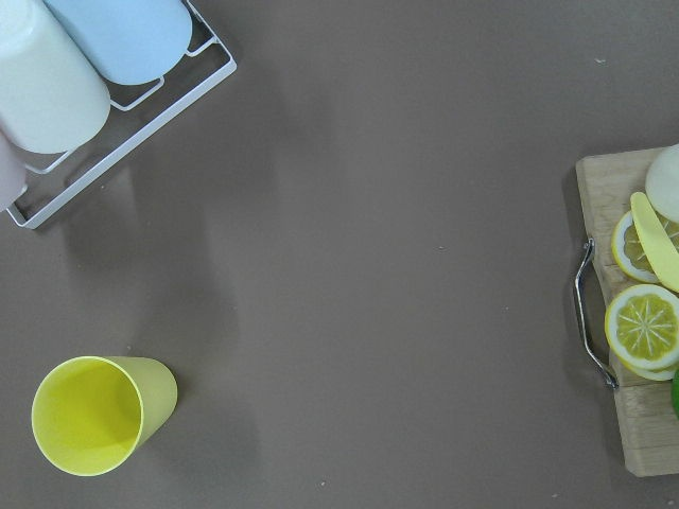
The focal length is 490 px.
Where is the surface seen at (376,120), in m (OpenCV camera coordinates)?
(0.030, -0.113, 0.407)

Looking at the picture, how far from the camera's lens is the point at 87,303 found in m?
0.409

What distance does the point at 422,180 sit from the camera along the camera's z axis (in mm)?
400

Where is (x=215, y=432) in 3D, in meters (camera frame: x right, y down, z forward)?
(-0.098, 0.139, 0.391)

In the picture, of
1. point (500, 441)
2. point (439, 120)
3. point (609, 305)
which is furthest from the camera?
point (439, 120)

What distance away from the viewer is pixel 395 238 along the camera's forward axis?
1.301ft

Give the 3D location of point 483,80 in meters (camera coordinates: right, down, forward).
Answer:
(0.117, -0.146, 0.404)

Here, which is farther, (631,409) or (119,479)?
(119,479)

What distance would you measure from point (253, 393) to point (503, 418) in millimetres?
195

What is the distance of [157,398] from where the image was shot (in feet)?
1.143

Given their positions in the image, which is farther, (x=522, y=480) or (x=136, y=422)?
(x=136, y=422)

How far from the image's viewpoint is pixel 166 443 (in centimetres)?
39.3

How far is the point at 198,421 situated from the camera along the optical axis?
0.393m

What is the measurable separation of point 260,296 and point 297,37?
221 mm

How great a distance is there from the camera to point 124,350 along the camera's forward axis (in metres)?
0.403

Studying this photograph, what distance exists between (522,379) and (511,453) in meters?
0.056

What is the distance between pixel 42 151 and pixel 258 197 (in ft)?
0.508

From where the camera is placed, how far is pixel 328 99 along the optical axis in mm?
412

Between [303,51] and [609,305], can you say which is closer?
[609,305]

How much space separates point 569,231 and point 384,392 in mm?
192

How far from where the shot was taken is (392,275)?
39.4 cm

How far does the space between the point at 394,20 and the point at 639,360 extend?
1.063ft

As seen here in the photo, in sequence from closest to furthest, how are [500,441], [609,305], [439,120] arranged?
[609,305] < [500,441] < [439,120]
